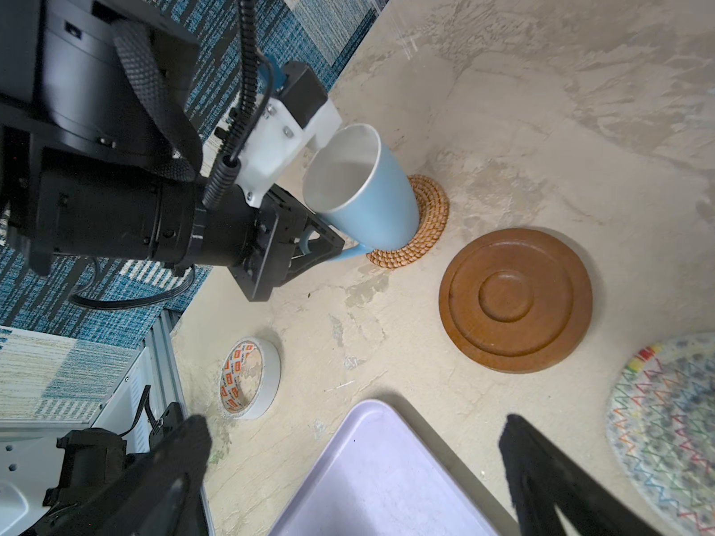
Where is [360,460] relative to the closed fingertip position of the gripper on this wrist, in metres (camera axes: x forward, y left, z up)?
(0.179, -0.003, -0.113)

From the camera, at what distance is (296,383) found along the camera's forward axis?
1.153 ft

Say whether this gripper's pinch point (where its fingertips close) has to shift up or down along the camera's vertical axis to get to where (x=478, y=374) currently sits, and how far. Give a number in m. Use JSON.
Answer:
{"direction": "down", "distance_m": 0.030}

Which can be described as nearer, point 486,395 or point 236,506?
point 486,395

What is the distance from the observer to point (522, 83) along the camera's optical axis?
1.035ft

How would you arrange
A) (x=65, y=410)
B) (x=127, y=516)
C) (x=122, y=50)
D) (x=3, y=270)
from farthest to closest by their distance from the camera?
(x=65, y=410) → (x=3, y=270) → (x=122, y=50) → (x=127, y=516)

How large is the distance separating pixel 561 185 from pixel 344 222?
188 mm

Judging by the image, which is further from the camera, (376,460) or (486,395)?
(376,460)

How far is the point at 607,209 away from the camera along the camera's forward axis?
0.232m

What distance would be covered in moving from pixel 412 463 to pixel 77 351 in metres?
0.665

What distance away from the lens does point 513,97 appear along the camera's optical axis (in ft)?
1.036

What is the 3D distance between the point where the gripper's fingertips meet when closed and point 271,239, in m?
0.133

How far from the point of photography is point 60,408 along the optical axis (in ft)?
1.975

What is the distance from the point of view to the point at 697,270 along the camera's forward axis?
192 millimetres

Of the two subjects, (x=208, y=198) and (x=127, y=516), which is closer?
(x=127, y=516)

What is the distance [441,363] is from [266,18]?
0.576 metres

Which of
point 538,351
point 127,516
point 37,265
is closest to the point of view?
point 127,516

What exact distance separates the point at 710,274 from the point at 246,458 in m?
0.441

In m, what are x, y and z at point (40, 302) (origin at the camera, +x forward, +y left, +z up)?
(0.504, 0.536, -0.054)

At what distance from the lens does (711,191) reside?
201mm

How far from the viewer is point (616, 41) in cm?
27.3

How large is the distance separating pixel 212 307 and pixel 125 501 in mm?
499

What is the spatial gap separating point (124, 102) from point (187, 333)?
0.492 meters

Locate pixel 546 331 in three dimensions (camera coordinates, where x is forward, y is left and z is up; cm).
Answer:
(22.0, -13.7, -4.3)

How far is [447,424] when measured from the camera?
0.245 m

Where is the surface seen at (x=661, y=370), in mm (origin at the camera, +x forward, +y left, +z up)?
(181, -181, -57)

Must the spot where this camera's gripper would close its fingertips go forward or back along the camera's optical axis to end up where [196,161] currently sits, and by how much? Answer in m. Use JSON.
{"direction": "forward", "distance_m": 0.062}
